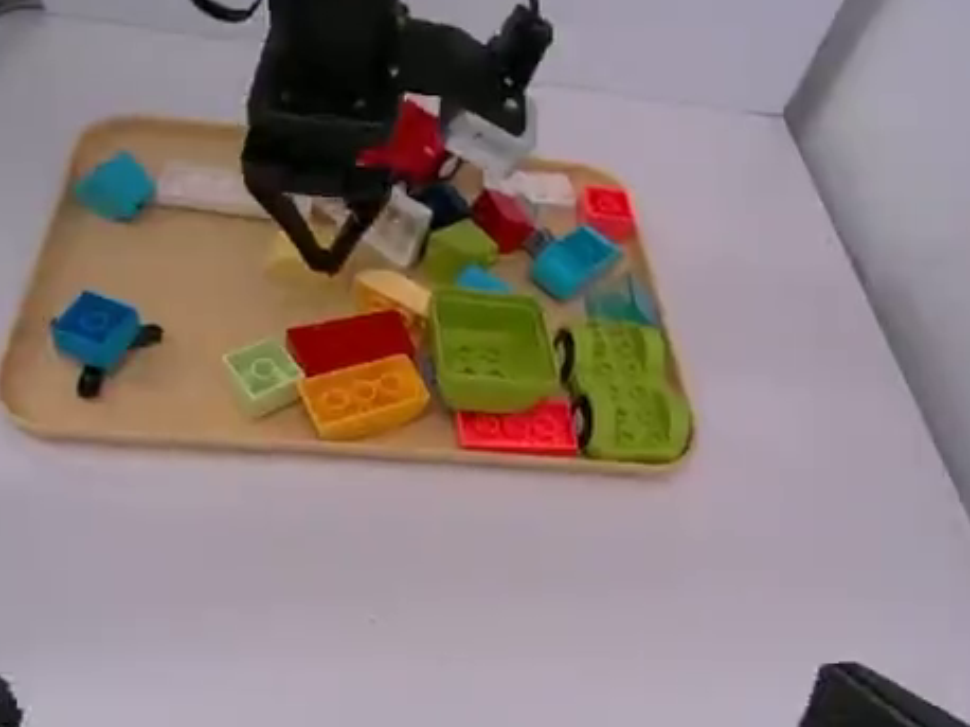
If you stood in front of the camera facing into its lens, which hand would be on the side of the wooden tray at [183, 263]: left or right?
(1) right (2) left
1
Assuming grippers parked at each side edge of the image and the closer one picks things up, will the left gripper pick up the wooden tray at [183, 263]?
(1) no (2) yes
2
